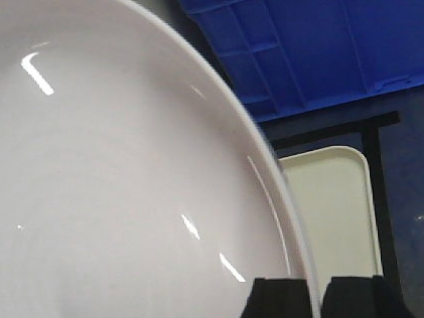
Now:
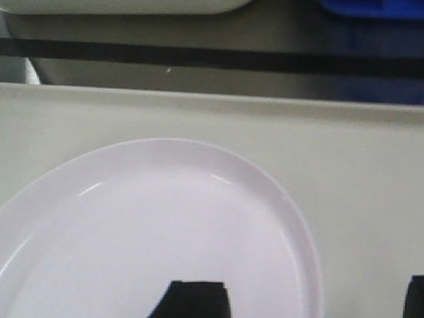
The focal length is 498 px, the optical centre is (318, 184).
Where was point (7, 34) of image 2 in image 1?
hidden
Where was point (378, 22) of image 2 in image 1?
[279, 121]
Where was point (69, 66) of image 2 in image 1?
hidden
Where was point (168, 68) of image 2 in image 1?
hidden
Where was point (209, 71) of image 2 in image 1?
hidden
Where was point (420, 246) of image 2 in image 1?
[316, 225]
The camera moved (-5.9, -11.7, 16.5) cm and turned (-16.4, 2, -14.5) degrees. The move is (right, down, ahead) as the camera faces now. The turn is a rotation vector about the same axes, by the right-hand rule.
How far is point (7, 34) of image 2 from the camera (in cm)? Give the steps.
Match in image 1: hidden, so can't triangulate
Estimated depth: about 36.3 cm
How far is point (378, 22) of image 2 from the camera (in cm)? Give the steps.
Match in image 1: (279, 121)
Lens distortion: small
Corrected for the turn = (279, 121) rotated by (16.4, -2, 14.5) degrees = (295, -44)
Disparity in x = 295 - 378 = -83 px
Pixels from centre = 295 - 318 = -23 px
Depth = (focal length * move right - pixels from centre * move ahead) / disparity = (498 * (-5.9) - (-23) * 16.5) / (-83) = (-2938.2 - (-379.5)) / (-83) = -2558.7 / (-83) = 30.8 cm
